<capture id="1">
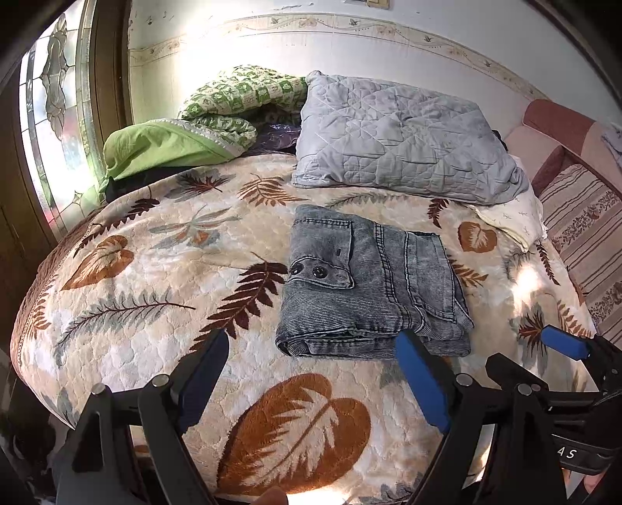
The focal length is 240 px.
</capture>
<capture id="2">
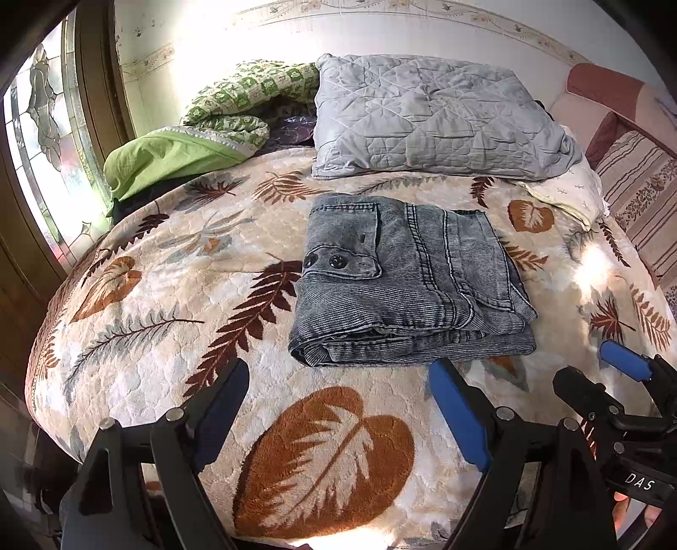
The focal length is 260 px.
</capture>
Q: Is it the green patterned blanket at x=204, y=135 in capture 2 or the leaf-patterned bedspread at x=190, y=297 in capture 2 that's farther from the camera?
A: The green patterned blanket lies farther out.
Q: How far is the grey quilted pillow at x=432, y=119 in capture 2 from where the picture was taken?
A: Its depth is about 0.408 m.
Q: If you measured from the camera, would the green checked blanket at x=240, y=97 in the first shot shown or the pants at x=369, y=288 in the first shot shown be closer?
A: The pants is in front.
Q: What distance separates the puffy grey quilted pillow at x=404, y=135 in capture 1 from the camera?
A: About 0.469 m from the camera.
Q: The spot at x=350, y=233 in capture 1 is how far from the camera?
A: About 0.307 m.
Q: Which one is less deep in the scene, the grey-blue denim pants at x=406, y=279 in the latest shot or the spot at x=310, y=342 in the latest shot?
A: That would be the spot at x=310, y=342 in the latest shot.
